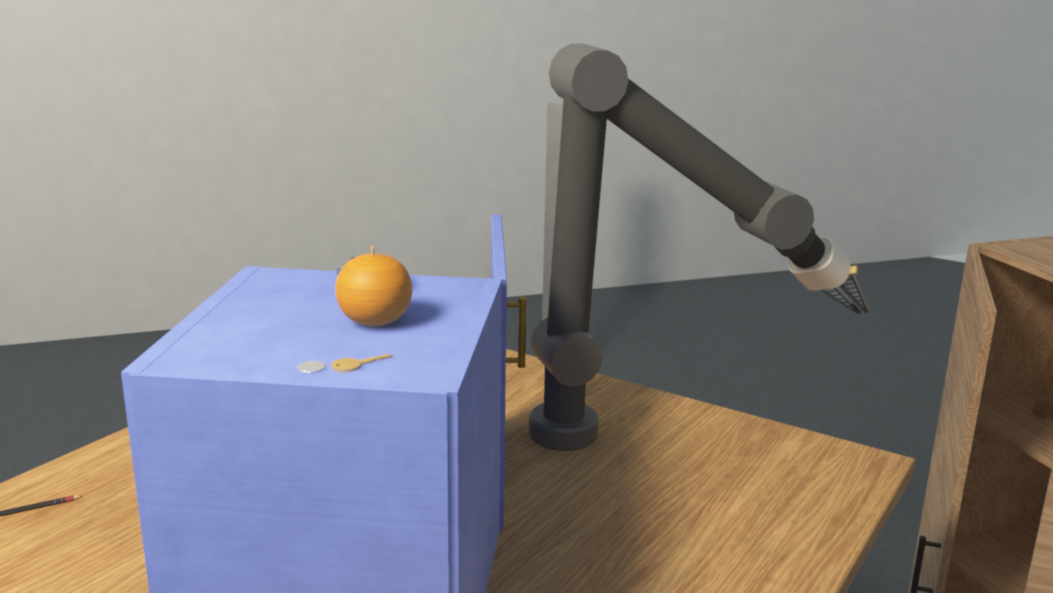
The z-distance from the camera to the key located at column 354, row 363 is ninety centimetres.
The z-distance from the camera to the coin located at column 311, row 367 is eighty-nine centimetres.
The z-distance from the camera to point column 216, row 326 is ninety-nine centimetres.
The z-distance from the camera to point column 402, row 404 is eighty-six centimetres.
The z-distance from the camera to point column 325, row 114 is three hundred ninety centimetres.
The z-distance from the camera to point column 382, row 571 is ninety-two centimetres.
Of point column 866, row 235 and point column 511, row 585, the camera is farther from point column 866, row 235.
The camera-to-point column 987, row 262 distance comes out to one hundred eighty-eight centimetres.
